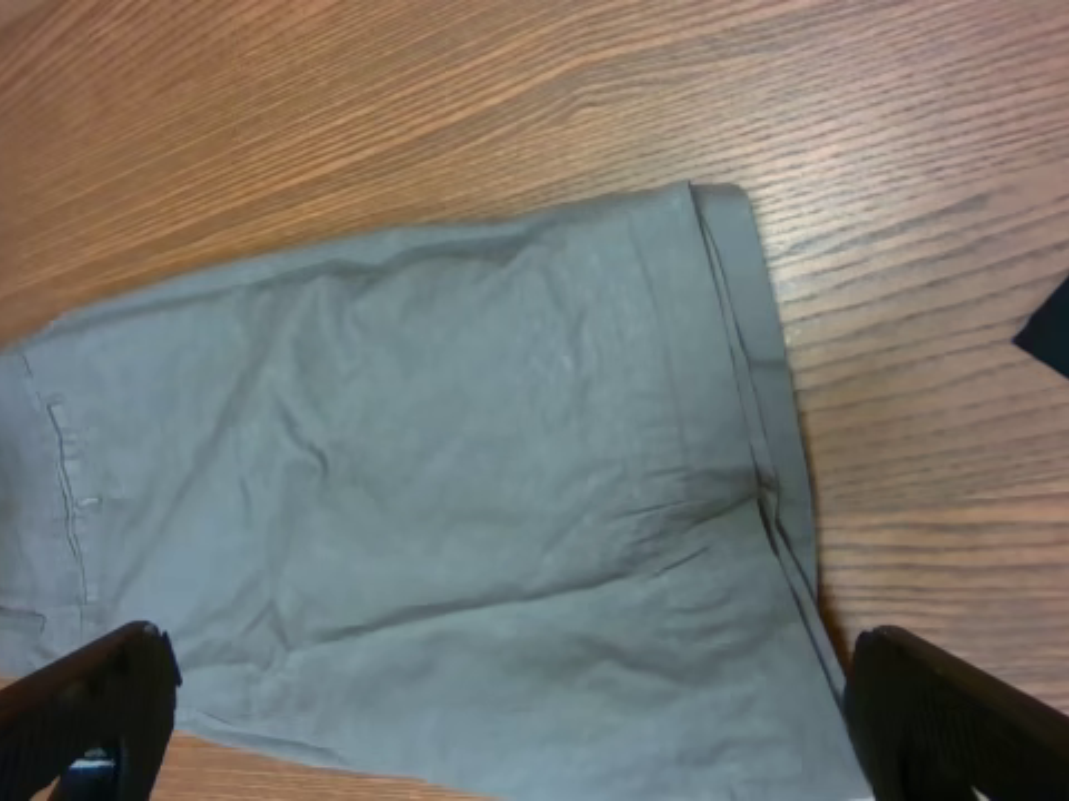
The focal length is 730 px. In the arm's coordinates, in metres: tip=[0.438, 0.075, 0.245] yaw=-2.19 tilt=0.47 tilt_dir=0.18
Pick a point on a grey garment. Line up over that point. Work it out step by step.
Grey garment: pixel (399, 455)
Where the gripper would land: (698, 421)
Offset right in the picture ≈ -0.150 m
Offset up in the picture ≈ -0.026 m
Picture right, in the arm's axes = (cos(yaw), sin(yaw)) = (cos(-2.19), sin(-2.19)) = (-0.580, -0.814)
Picture up, in the arm's axes = (-sin(yaw), cos(yaw)) = (0.814, -0.580)
Move = offset right × picture right + offset up × picture up = -0.150 × (-0.580, -0.814) + (-0.026) × (0.814, -0.580) = (0.066, 0.137) m
Goal = tip + move = (0.438, 0.075) + (0.066, 0.137) = (0.504, 0.212) m
Distance to move = √(0.066² + 0.137²) = 0.152 m
Lined up already (within 0.02 m)? 0.152 ≥ 0.02, so no
